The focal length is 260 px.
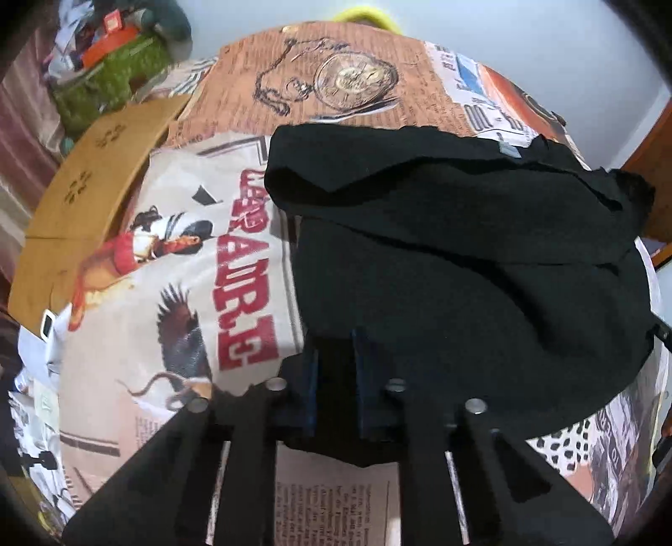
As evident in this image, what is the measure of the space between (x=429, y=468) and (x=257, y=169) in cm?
29.1

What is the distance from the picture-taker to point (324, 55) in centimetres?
30.8

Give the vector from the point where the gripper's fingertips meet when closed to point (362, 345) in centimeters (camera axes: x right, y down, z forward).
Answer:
(1.1, -0.4, -2.7)

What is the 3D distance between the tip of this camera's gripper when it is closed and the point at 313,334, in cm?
1.2

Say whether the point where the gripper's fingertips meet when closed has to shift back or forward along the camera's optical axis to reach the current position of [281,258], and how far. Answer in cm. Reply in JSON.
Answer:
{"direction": "forward", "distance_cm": 3.6}

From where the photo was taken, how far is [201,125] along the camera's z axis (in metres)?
0.257

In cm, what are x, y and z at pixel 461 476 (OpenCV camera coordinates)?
(3.6, 5.9, 5.0)

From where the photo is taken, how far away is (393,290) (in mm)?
136

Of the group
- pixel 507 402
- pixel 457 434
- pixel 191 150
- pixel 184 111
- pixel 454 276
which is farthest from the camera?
pixel 184 111

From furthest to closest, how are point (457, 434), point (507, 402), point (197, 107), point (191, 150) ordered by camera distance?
point (197, 107) → point (191, 150) → point (507, 402) → point (457, 434)

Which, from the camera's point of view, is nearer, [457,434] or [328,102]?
[457,434]

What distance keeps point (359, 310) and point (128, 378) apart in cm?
15.3

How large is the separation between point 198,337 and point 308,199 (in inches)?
4.30

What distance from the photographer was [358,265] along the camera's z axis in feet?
0.472

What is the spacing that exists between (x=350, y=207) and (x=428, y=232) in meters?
0.049

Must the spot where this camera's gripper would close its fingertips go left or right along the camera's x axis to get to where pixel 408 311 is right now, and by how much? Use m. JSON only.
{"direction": "right", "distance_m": 0.038}

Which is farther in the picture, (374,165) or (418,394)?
(374,165)

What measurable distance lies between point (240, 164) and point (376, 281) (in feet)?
0.711

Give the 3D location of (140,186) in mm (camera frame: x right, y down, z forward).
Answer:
(-297, -129, 291)

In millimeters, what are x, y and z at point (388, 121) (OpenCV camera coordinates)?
(64, -187, 278)

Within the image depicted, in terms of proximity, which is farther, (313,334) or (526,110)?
(526,110)

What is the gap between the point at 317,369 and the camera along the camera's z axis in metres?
0.092

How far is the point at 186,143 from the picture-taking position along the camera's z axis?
248 mm

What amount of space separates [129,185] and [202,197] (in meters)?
0.179

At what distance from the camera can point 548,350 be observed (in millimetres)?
113

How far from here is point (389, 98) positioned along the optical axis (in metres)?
0.288

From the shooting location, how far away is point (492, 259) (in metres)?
0.136
